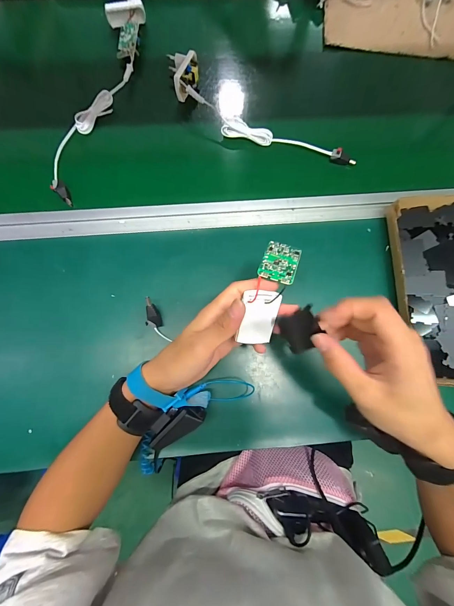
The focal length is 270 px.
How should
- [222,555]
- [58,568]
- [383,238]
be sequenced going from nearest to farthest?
1. [58,568]
2. [222,555]
3. [383,238]

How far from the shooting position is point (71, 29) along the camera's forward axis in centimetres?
70.2

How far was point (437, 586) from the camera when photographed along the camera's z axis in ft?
0.857

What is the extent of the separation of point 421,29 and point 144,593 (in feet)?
3.017

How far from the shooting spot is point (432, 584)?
0.267 metres

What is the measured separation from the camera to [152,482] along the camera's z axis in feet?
3.438

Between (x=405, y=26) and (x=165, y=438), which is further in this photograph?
(x=405, y=26)

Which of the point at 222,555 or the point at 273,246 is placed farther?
the point at 222,555

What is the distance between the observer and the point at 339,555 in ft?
0.979

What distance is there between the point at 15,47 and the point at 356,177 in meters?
0.883

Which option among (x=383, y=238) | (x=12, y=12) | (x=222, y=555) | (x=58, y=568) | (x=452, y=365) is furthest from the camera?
(x=12, y=12)

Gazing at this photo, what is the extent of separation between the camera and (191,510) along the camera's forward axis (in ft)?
1.291

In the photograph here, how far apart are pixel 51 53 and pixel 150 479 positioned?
1386mm

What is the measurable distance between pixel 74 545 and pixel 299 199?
490 mm

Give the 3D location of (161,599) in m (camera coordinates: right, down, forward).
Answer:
(-0.064, 0.290, 0.264)

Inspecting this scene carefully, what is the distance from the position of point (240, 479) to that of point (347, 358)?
12.80 inches

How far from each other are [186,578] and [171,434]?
15.3 centimetres

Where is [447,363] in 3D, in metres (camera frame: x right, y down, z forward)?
(0.284, 0.079, 0.349)

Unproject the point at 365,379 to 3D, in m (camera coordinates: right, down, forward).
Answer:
(0.104, 0.057, 0.203)

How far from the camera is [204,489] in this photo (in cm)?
44.3

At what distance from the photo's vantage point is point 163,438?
298 millimetres

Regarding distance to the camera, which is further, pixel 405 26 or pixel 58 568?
pixel 405 26

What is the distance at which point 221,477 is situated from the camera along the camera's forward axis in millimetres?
444
